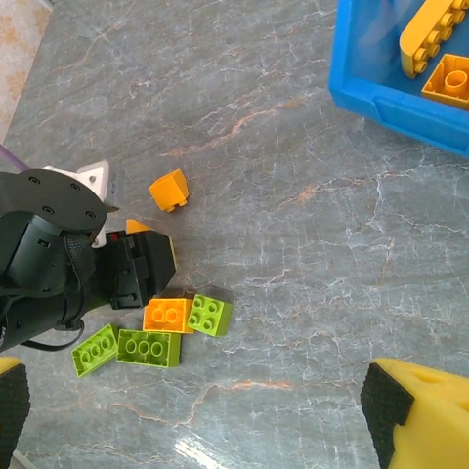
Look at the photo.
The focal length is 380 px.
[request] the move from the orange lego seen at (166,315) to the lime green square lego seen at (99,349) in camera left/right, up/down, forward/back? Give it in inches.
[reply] Left by 3.0 in, then down by 1.9 in, then forward by 1.8 in
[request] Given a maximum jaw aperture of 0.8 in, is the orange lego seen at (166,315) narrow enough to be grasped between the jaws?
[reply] No
